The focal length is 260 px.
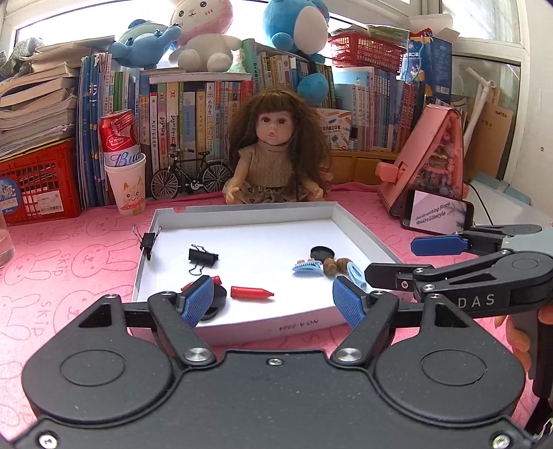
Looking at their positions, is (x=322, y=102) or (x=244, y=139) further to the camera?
(x=322, y=102)

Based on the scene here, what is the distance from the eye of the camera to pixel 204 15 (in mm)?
425

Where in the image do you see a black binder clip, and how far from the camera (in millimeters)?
(203, 257), 307 millimeters

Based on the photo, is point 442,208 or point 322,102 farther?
point 322,102

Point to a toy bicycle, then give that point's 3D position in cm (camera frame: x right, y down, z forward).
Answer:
(192, 178), at (-17.0, -8.1, 50.8)

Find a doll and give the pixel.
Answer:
[275,152]

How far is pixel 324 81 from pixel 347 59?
166 mm

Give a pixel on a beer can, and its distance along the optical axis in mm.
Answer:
(120,140), 344 mm

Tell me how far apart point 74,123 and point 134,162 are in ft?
0.552

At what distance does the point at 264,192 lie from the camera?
0.491 m

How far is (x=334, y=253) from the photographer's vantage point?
0.353 metres

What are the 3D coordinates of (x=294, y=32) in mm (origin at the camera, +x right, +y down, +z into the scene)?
(46, -423, 477)

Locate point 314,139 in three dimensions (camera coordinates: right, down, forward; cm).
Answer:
(7.0, -14.2, 44.7)

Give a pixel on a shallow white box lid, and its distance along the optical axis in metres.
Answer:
[242,211], 0.406 metres

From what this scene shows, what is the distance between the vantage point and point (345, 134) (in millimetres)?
592

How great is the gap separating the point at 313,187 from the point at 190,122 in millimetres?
282

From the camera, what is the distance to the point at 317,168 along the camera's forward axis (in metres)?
0.489

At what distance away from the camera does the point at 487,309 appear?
0.089 metres

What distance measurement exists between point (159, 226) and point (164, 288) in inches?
5.59

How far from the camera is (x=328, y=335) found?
230 mm

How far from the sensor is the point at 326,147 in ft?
1.544

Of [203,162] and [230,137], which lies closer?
[230,137]
